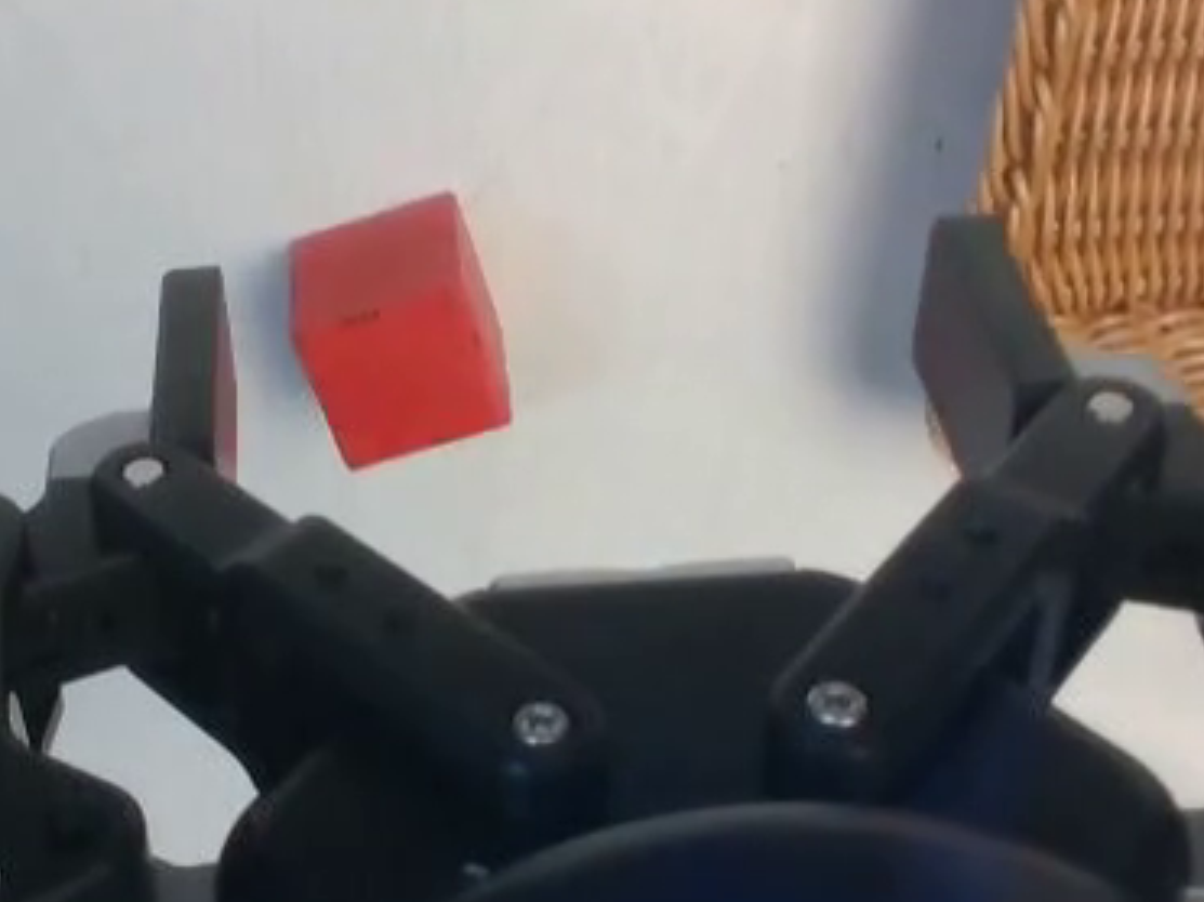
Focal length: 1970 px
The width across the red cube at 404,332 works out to 55 mm.
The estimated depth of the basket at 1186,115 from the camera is 520 mm.
